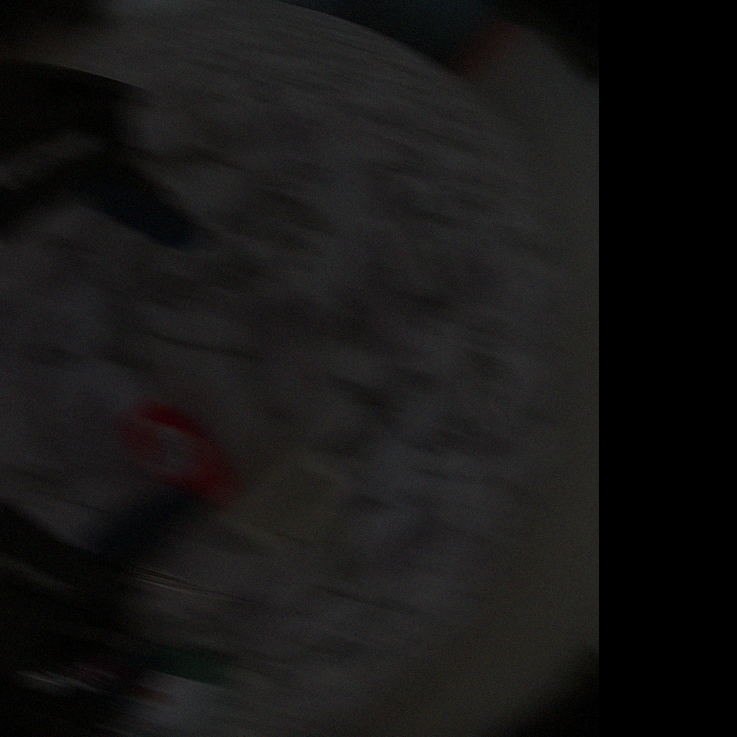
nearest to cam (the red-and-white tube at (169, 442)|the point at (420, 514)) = the red-and-white tube at (169, 442)
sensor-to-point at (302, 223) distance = 15 cm
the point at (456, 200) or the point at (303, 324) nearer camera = the point at (303, 324)
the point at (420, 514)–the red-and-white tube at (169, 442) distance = 16 cm
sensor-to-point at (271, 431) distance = 14 cm
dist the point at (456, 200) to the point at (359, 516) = 26 cm
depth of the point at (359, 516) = 15 cm
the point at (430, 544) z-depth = 16 cm
